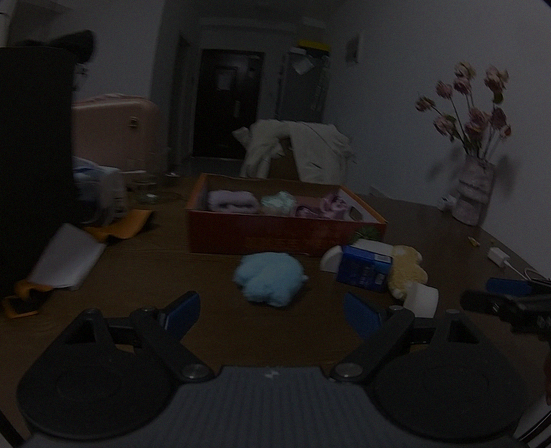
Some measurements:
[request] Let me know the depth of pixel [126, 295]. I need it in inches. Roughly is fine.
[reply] 11 inches
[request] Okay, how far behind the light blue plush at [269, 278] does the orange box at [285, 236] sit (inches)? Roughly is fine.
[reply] 4 inches
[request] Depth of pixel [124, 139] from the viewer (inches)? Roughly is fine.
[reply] 22 inches
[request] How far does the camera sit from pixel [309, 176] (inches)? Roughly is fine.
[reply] 51 inches
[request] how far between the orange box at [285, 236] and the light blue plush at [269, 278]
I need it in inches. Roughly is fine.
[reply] 4 inches
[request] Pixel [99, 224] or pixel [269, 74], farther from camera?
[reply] pixel [269, 74]
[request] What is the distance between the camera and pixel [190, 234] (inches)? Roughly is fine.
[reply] 15 inches
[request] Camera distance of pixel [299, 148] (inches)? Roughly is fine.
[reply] 51 inches
